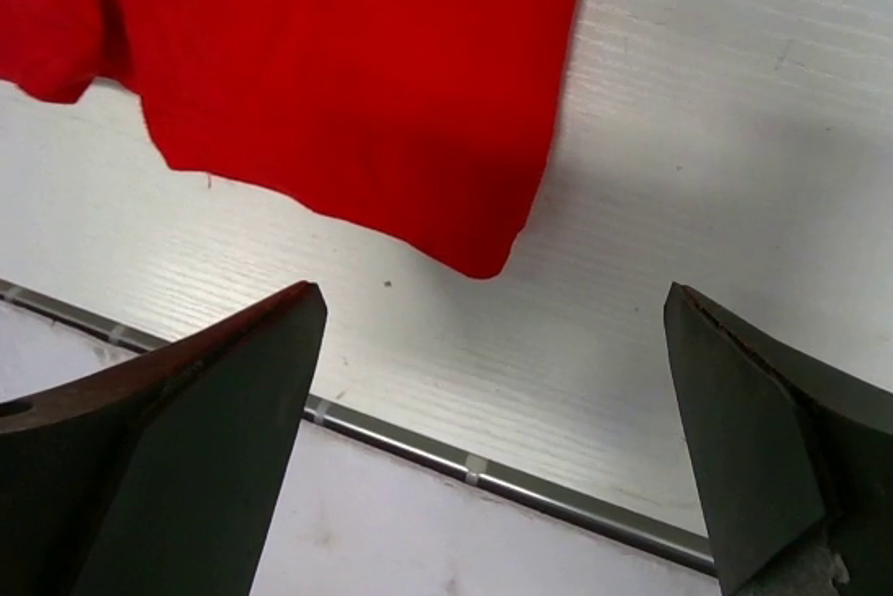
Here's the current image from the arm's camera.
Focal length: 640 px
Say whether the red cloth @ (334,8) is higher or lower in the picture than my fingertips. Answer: Higher.
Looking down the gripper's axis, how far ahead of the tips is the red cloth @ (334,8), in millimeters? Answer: 60 millimeters.
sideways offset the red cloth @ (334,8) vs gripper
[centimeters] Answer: Left: 4 centimeters.
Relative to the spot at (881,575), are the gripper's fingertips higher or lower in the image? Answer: Higher.
